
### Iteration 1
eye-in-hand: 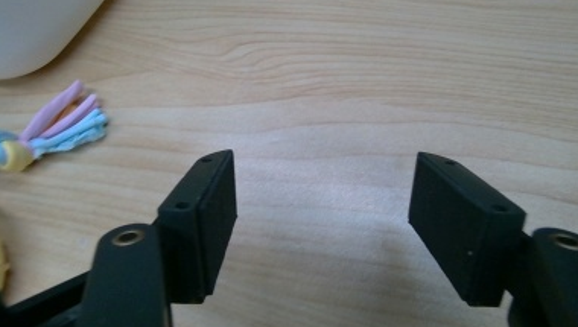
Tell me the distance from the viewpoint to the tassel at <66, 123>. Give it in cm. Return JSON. {"result_cm": 14.8}
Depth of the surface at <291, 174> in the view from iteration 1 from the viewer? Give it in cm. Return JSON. {"result_cm": 13.4}

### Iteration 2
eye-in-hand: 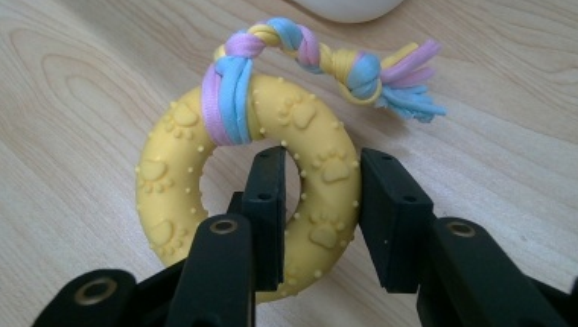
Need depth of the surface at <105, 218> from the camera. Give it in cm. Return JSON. {"result_cm": 15.6}

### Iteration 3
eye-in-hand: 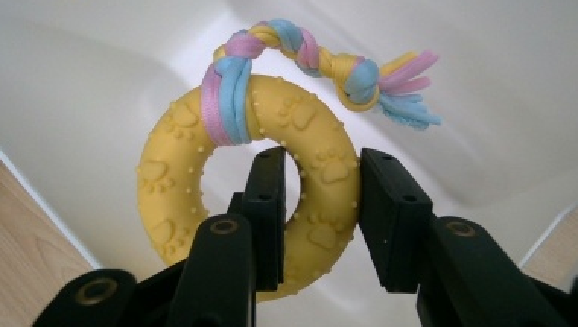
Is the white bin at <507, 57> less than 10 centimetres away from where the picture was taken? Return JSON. {"result": false}
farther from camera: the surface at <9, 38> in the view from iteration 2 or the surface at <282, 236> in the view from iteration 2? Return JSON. {"result": "surface at <9, 38> in the view from iteration 2"}

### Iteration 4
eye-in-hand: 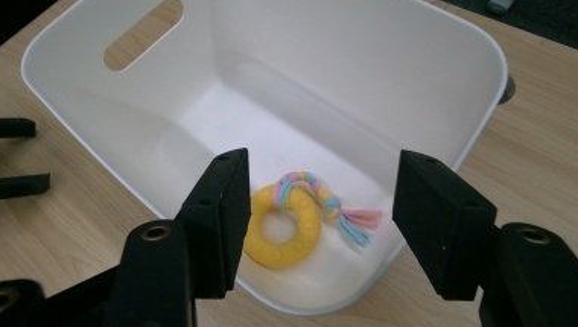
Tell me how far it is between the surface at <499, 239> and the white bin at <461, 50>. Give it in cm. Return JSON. {"result_cm": 15.4}
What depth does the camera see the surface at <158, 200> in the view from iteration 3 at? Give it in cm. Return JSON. {"result_cm": 9.6}
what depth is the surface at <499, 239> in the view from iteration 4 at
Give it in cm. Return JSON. {"result_cm": 7.0}
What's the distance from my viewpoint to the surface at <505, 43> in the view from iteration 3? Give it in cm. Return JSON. {"result_cm": 16.2}
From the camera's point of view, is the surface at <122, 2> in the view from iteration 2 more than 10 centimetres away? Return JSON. {"result": true}
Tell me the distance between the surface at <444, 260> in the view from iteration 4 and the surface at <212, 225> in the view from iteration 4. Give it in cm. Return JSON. {"result_cm": 5.6}
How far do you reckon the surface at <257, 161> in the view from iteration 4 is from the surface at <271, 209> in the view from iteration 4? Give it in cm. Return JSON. {"result_cm": 5.3}
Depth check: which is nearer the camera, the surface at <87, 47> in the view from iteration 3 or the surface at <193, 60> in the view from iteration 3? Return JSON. {"result": "surface at <87, 47> in the view from iteration 3"}
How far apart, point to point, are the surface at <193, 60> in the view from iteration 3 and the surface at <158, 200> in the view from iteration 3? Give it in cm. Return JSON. {"result_cm": 18.8}
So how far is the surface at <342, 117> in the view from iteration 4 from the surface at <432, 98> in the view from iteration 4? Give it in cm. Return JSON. {"result_cm": 10.3}
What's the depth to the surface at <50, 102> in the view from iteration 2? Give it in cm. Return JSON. {"result_cm": 17.6}
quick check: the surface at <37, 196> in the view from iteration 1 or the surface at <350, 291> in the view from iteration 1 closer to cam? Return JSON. {"result": "surface at <350, 291> in the view from iteration 1"}
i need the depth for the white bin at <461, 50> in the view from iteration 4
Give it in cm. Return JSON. {"result_cm": 18.9}
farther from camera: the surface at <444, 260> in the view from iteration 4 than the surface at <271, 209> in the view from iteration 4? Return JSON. {"result": false}
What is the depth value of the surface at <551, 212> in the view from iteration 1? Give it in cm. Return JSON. {"result_cm": 11.9}
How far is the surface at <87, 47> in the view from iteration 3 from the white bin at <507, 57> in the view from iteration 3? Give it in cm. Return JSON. {"result_cm": 23.6}
